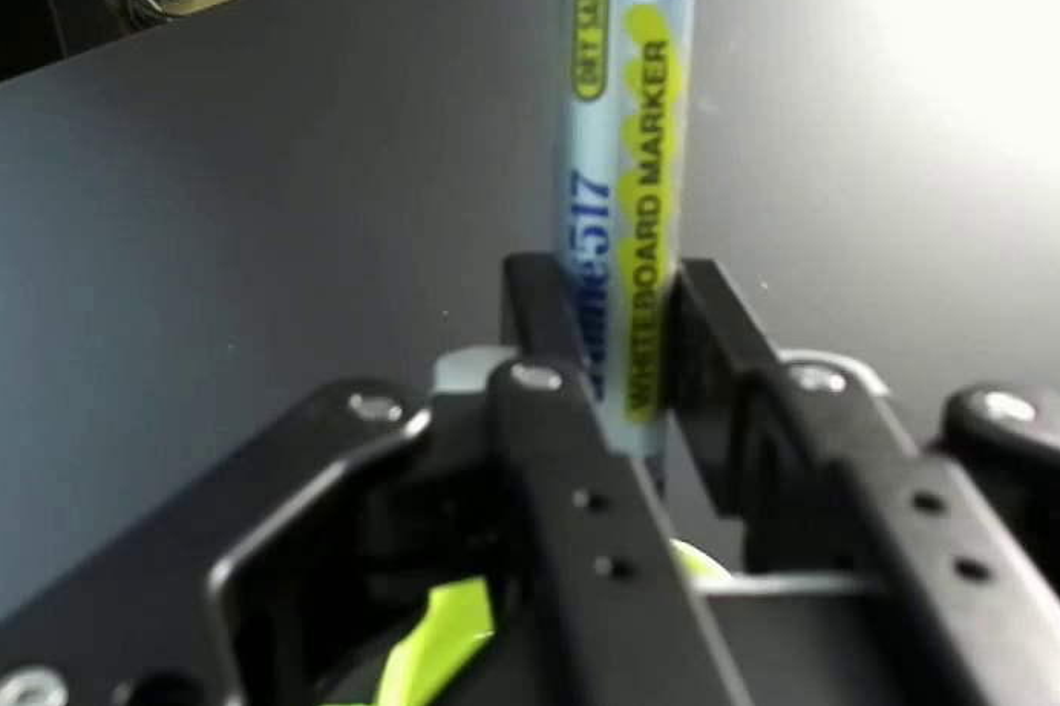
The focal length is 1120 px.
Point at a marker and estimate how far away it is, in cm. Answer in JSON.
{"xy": [634, 111], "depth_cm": 15.6}
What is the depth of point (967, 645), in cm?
7.9
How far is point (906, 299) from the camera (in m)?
0.38
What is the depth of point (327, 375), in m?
0.34
